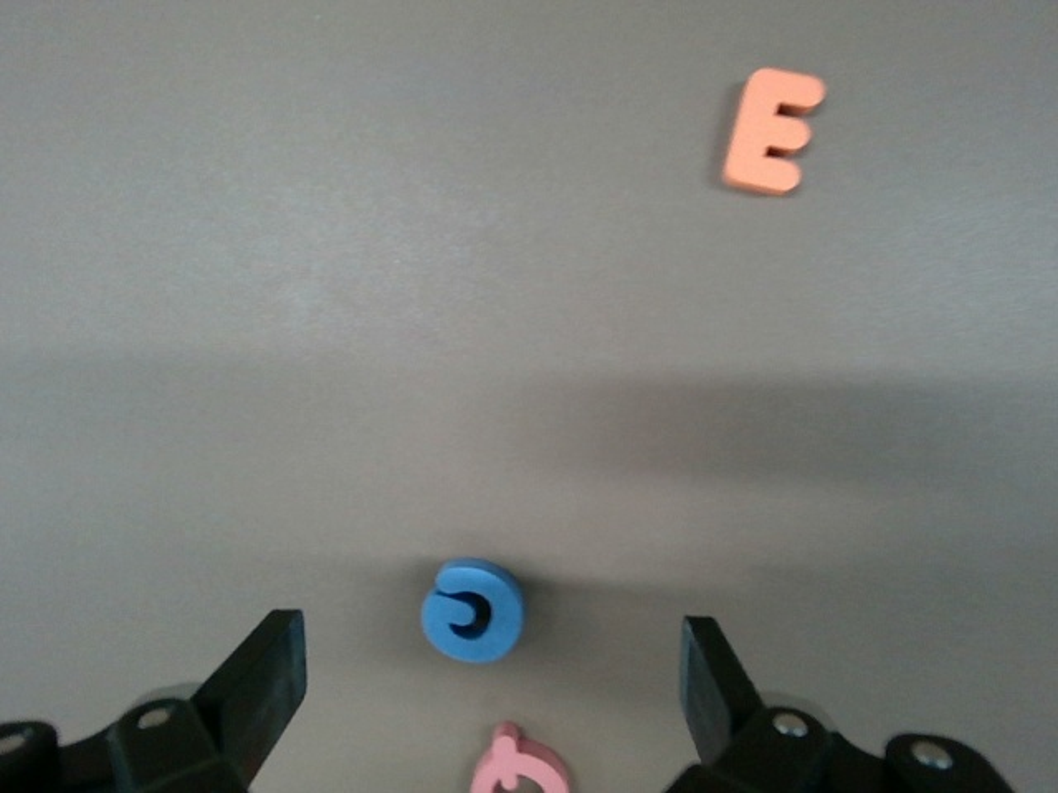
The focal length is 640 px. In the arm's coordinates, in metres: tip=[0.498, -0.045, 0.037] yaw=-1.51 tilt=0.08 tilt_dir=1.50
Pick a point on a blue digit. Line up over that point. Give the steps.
Blue digit: at (475, 610)
Where the gripper would land: (510, 593)
Offset right in the picture ≈ -0.012 m
Offset up in the picture ≈ -0.006 m
Picture right, in the arm's axes = (cos(yaw), sin(yaw)) = (cos(-1.51), sin(-1.51)) = (0.061, -0.998)
Picture up, in the arm's axes = (-sin(yaw), cos(yaw)) = (0.998, 0.061)
Move = offset right * picture right + offset up * picture up = -0.012 * (0.061, -0.998) + (-0.006) * (0.998, 0.061) = (-0.007, 0.012) m
Goal = tip + move = (0.498, -0.045) + (-0.007, 0.012) = (0.491, -0.033) m
Length of the move = sqrt((-0.007)^2 + 0.012^2) = 0.014 m
Lined up to begin with (within 0.02 m)? 0.014 < 0.02, so yes
